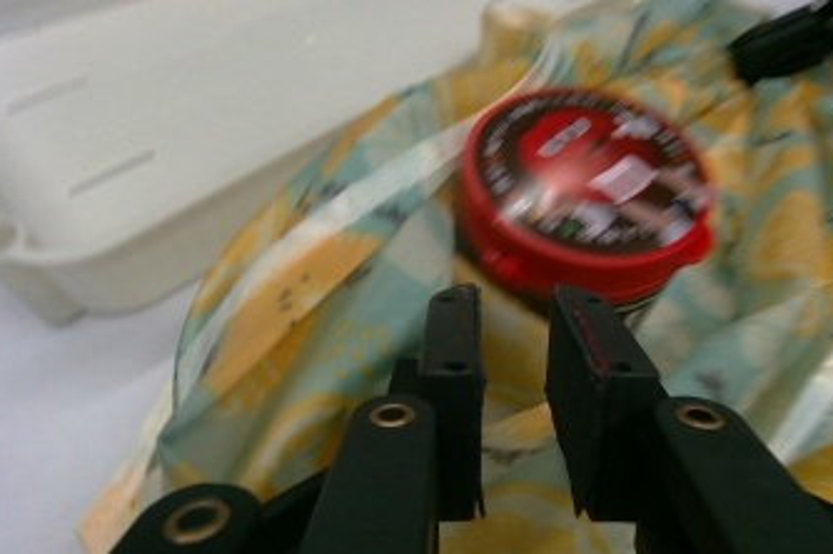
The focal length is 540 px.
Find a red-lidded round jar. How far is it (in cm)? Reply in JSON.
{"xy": [587, 188], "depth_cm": 12.9}
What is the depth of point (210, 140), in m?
0.230
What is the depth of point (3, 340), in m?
0.177
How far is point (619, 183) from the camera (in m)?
0.130
